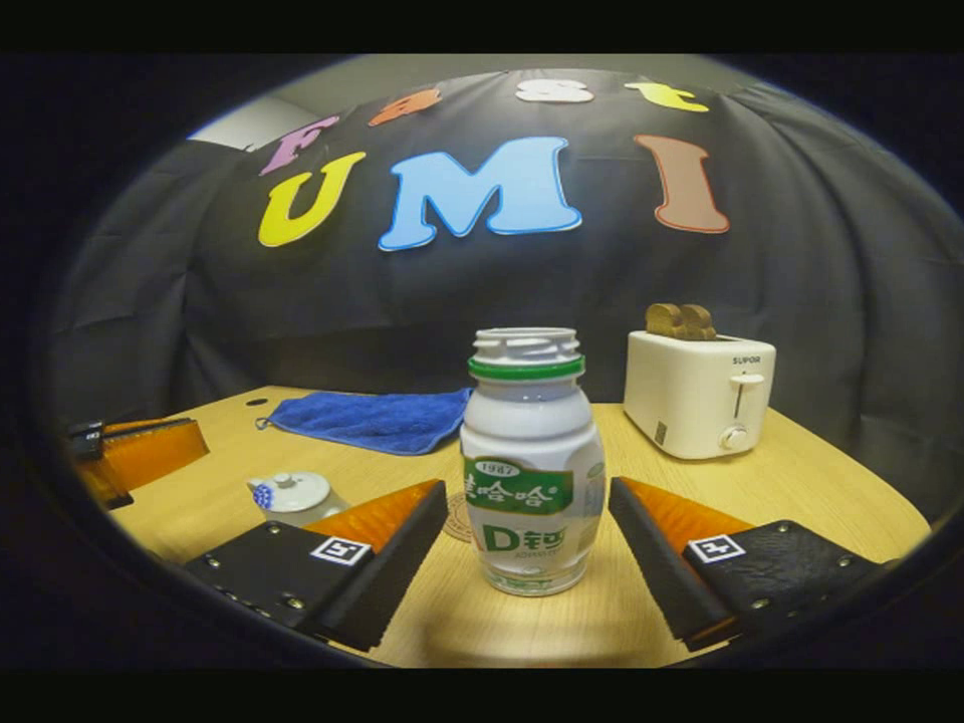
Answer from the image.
**Question:** Quick one: is the bottle at (527,435) under 3 cm wide?
**Answer:** no

**Question:** In this picture, how far from the camera is the toaster in cm?
**Answer:** 26.5

**Question:** What is the depth value of the towel in cm?
**Answer:** 41.9

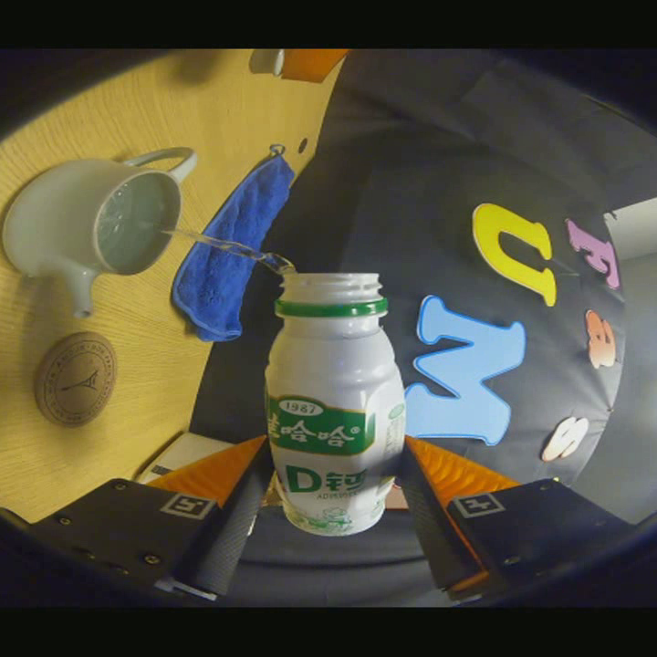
**Question:** In this picture, how far from the camera is the towel in cm?
**Answer:** 36.2

**Question:** What is the depth value of the bottle in cm?
**Answer:** 10.2

